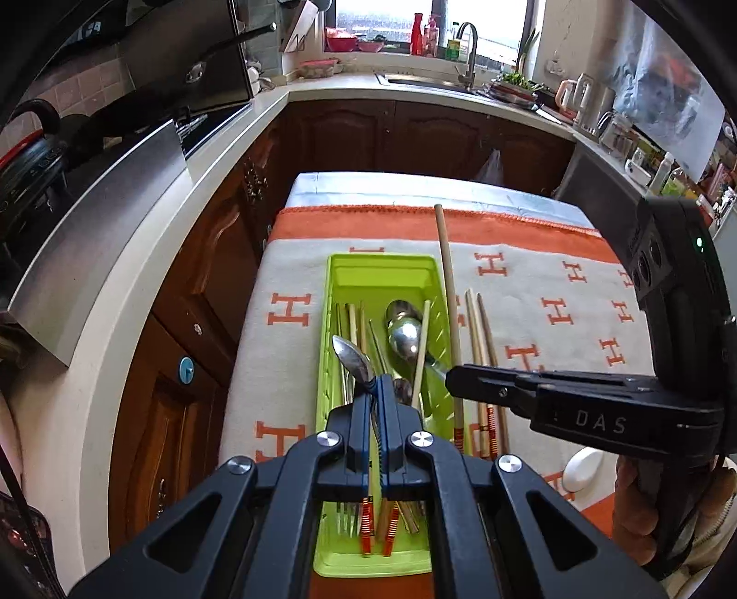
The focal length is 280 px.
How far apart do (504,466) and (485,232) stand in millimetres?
409

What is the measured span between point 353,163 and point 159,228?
0.807 meters

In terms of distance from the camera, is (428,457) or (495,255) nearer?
(428,457)

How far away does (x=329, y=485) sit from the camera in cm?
6.6

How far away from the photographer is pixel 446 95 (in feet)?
2.270

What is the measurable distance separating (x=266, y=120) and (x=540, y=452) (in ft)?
2.560

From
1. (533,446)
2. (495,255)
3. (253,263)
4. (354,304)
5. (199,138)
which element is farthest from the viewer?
(253,263)

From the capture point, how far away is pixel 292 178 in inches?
34.19

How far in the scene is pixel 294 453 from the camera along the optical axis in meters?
0.071

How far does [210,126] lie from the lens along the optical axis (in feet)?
1.468

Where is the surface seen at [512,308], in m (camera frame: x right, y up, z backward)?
(0.184, 0.006, -0.323)

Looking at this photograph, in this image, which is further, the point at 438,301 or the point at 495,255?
the point at 495,255

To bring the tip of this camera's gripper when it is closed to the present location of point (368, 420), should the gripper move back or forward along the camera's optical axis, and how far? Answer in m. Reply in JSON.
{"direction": "back", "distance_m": 0.043}

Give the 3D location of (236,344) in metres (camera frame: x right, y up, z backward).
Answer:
(-0.251, -0.062, -0.502)

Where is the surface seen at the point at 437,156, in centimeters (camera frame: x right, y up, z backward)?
(25.4, 56.0, -88.2)

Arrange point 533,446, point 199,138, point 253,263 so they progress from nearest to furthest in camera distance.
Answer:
point 533,446, point 199,138, point 253,263

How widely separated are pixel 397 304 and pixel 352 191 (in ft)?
0.870

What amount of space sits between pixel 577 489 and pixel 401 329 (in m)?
0.265

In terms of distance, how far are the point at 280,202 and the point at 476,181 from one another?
2.366 ft

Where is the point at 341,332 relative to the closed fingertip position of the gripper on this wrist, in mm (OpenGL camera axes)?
(-26, 14, -157)

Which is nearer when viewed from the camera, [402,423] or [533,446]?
[402,423]

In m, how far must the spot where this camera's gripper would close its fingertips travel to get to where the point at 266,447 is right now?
0.152

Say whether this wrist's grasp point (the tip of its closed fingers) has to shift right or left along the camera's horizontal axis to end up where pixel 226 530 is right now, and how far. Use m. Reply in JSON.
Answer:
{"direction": "left", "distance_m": 0.030}

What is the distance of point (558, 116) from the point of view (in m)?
0.830

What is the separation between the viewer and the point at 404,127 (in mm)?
797

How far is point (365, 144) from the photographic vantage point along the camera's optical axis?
0.846m

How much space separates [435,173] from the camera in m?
0.938
